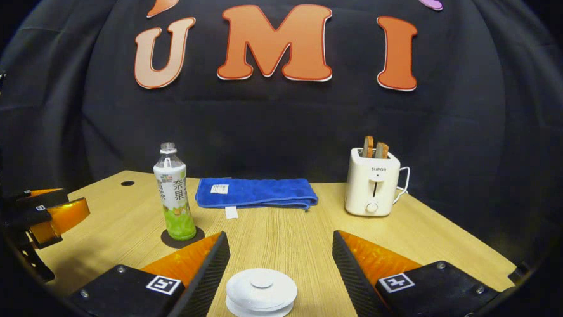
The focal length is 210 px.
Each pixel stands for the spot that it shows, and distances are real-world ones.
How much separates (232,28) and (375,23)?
1.759 ft

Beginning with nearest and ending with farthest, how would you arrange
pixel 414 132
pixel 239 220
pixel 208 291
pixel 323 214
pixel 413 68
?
1. pixel 208 291
2. pixel 239 220
3. pixel 323 214
4. pixel 413 68
5. pixel 414 132

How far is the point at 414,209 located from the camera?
0.528 m

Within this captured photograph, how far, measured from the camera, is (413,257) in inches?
11.95

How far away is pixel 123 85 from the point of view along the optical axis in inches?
24.79

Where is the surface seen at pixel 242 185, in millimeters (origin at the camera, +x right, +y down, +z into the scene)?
(-131, 104, 674)

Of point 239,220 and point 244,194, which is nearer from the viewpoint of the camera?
point 239,220

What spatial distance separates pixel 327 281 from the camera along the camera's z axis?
0.908ft

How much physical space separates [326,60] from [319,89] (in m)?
0.119

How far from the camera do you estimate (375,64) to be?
2.003ft

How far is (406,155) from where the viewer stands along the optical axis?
72.4 centimetres

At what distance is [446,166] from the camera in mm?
664

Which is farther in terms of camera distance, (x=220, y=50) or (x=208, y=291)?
(x=220, y=50)

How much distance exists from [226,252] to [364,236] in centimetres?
38.2

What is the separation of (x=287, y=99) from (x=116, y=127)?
0.759 meters

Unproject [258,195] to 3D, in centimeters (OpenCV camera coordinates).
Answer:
(-6.8, 12.9, 60.9)

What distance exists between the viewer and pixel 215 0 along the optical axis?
1.752ft

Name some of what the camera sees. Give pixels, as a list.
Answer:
- dark round coaster (181, 244)
